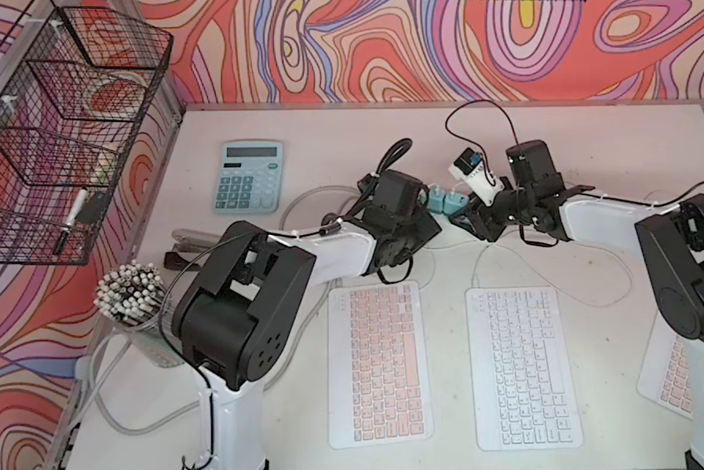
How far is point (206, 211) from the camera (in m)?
1.06
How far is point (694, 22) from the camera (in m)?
1.12
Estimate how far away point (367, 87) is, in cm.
124.3
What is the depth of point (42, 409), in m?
0.84
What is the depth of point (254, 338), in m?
0.51
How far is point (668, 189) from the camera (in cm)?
109.5
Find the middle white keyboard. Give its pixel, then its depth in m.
(523, 381), 0.864 m
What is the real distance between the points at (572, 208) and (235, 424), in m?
0.47
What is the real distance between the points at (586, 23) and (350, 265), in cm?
71.6
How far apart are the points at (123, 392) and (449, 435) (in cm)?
48.9
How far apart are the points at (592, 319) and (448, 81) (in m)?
0.57
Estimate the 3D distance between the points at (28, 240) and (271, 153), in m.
0.42
